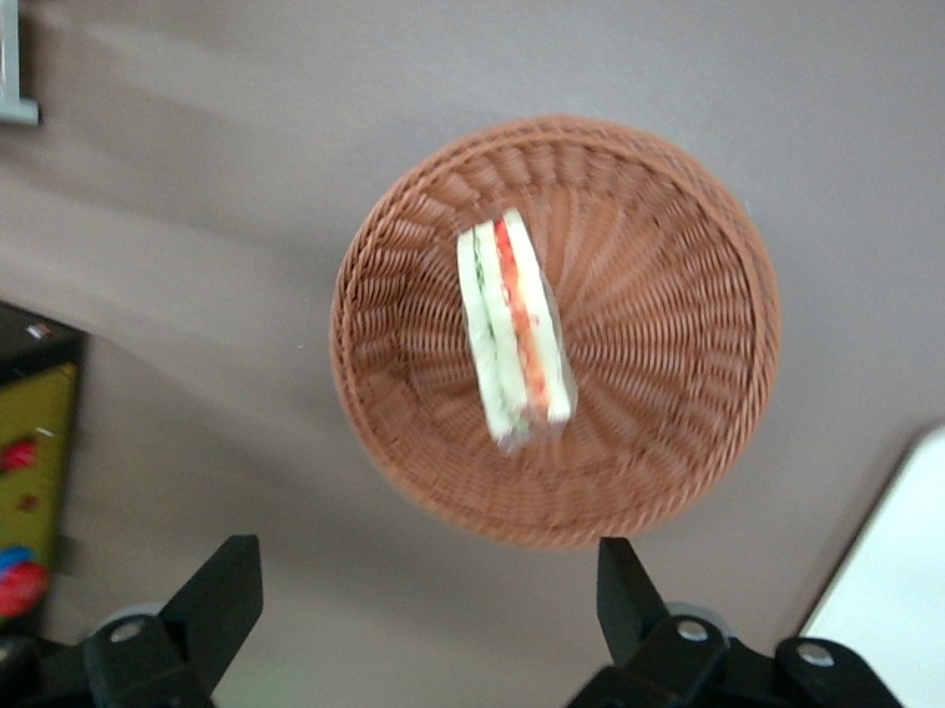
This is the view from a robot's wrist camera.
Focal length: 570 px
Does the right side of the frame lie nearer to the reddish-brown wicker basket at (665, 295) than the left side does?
yes
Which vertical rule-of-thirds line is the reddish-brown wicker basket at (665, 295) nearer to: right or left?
right
